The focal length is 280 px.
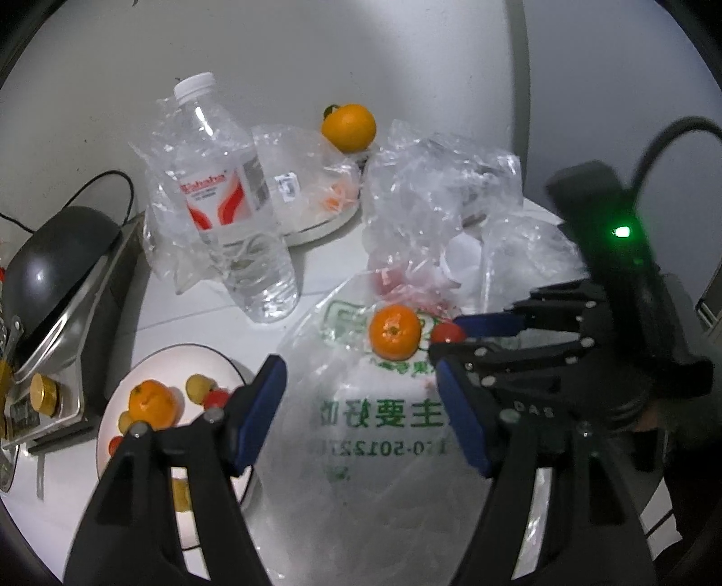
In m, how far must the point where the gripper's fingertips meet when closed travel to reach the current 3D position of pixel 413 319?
0.08

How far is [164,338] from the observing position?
0.862 feet

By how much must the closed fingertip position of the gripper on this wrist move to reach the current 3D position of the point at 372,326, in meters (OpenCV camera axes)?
(0.010, -0.009, 0.071)

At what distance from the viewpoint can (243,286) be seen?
22.6 centimetres

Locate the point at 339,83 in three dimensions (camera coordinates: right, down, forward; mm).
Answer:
(-38, -415, 436)

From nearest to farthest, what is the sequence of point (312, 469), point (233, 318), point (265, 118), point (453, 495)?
1. point (453, 495)
2. point (312, 469)
3. point (233, 318)
4. point (265, 118)

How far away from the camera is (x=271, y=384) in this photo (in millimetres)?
97

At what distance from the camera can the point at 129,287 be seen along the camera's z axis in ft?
1.16

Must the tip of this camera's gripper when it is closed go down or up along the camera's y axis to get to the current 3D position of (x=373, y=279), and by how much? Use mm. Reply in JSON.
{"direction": "up", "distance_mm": 44}

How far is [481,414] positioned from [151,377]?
0.26m

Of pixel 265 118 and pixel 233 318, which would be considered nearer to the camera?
pixel 233 318

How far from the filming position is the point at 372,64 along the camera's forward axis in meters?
0.43

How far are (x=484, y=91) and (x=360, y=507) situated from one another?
85.4 cm

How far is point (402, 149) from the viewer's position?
204mm

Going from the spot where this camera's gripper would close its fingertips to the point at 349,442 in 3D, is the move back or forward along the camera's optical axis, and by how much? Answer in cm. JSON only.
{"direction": "forward", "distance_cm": 3.7}

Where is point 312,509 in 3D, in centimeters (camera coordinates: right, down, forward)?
(-2.9, 13.8, 13.3)

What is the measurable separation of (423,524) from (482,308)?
6.39 inches

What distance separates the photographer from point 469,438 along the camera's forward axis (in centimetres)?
7.0

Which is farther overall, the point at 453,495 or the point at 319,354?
the point at 319,354

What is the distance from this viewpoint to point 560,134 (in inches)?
14.04

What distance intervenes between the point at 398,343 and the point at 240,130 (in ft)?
0.65

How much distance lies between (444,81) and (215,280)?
25.47 inches

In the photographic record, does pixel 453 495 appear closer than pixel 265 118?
Yes

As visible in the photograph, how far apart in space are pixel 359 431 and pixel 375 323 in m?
0.08

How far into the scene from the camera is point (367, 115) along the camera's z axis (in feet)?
1.34

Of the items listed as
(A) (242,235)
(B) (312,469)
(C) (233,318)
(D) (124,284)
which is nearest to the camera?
(B) (312,469)

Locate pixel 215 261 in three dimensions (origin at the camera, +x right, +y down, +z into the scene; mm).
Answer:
(-122, -25, 211)
